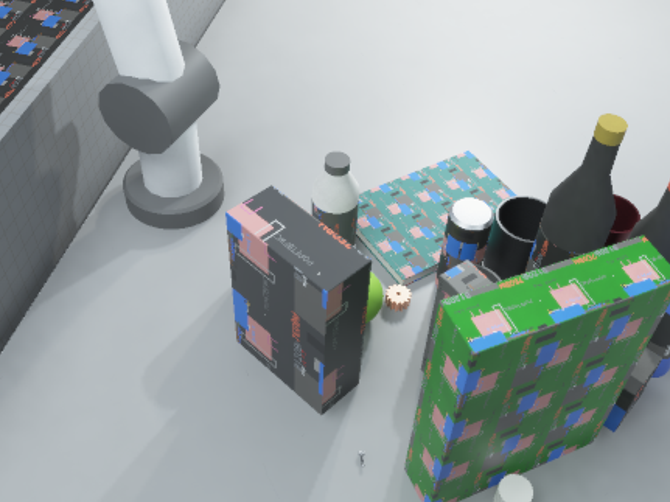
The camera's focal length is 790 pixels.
Q: Camera distance of the bottle near (336, 196)?
Options: 17.0 in | 7.8 in | 37.3 in
A: 37.3 in
Q: Pixel (541, 482) — depth?
Options: 271.2 in | 133.7 in | 65.9 in | 32.5 in
A: 32.5 in
Q: Give the depth of the cap near (513, 496) relative to the camera.
Options: 8.3 in | 16.0 in | 59.5 in | 30.8 in
A: 30.8 in
Q: Can you tell me which is farther away, the book near (420, 213) or the can near (465, 233)?
Options: the can | the book
A: the book
Q: Pixel (596, 196) is it farther from camera than pixel (176, 198)?
Options: No | Yes
A: No
